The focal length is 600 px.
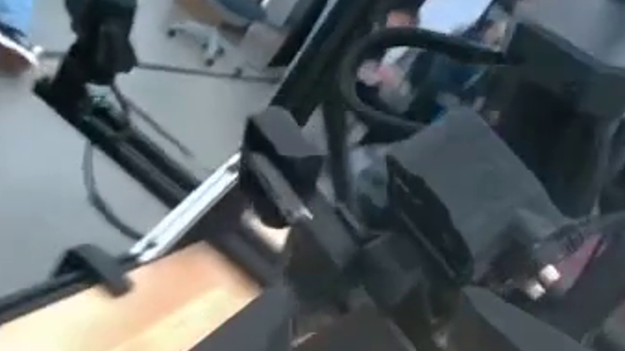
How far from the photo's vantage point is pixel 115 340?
1.526ft

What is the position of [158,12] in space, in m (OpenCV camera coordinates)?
(-1.240, -1.310, 4.931)

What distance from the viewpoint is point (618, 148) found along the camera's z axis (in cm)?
24.1

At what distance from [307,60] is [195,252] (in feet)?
0.776

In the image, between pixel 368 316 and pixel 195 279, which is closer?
pixel 368 316

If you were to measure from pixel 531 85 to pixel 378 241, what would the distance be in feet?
0.274

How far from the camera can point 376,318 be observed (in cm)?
21.1

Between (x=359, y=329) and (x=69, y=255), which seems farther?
(x=69, y=255)

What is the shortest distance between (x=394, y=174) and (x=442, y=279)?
4.6 centimetres

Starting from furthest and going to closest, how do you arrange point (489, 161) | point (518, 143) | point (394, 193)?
point (518, 143)
point (394, 193)
point (489, 161)

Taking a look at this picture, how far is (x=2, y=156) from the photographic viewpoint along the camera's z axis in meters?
2.120

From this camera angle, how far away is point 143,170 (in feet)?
2.337

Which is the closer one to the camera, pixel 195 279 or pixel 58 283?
pixel 58 283

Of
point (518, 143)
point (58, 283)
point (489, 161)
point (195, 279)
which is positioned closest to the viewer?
point (489, 161)

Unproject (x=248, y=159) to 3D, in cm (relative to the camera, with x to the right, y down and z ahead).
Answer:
(-2.9, -0.7, 28.0)

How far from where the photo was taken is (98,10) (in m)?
0.694

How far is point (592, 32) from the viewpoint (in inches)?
8.66

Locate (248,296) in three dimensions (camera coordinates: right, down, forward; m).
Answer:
(-0.067, 0.129, 0.632)

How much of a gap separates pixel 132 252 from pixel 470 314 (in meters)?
0.524

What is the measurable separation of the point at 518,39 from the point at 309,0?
5083 mm

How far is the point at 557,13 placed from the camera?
22.6 cm

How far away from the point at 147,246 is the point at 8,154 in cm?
181.0

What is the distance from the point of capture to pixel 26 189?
80.30 inches
